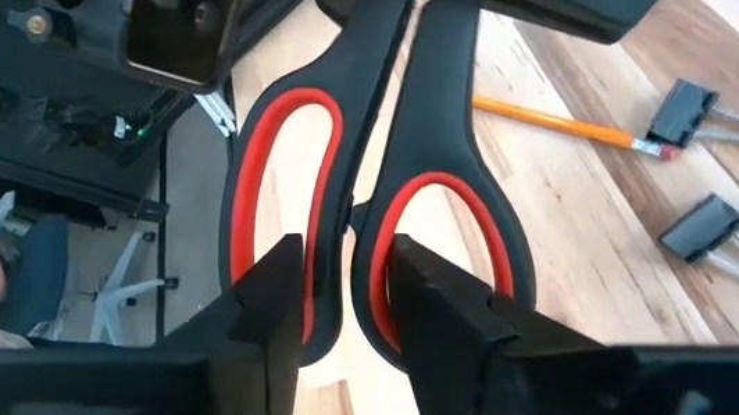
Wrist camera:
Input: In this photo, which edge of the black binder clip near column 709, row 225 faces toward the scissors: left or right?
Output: left
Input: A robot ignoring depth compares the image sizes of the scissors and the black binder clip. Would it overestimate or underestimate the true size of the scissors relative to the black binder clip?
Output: overestimate
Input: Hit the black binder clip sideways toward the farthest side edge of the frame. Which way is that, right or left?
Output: left
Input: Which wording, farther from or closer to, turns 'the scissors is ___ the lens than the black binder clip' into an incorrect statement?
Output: farther from
